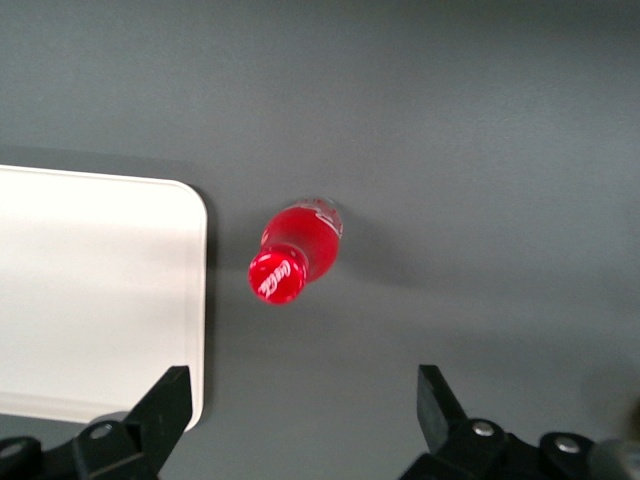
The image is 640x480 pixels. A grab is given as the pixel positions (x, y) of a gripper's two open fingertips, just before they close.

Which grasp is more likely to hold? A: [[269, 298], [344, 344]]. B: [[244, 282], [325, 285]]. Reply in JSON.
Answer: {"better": "B", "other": "finger_hits_object"}

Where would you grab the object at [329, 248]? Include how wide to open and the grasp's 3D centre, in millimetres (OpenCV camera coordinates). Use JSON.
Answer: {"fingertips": [[251, 227], [330, 274]], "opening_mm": 52, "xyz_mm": [-18, 6, 217]}

